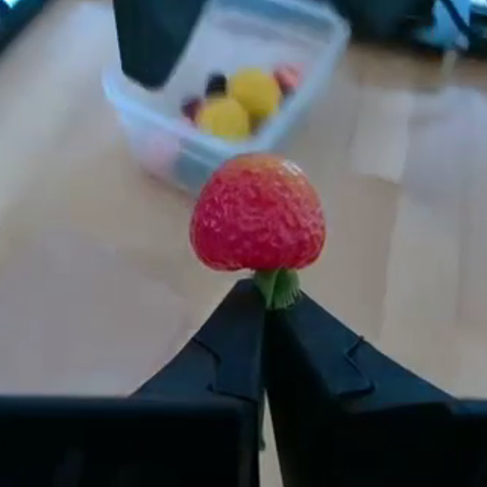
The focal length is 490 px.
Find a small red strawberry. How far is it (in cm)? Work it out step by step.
Pixel: (258, 229)
Edges: (205, 183), (315, 260)
Span in the image = sqrt((315 - 205)**2 + (260 - 183)**2) = 134 px
Physical span ~ 2.8 cm
Depth = focal length * physical span / span in the image = 490 * 2.8 / 134 = 10.2 cm
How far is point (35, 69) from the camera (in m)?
0.462
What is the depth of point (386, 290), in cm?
33.4
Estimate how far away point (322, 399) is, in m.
0.062
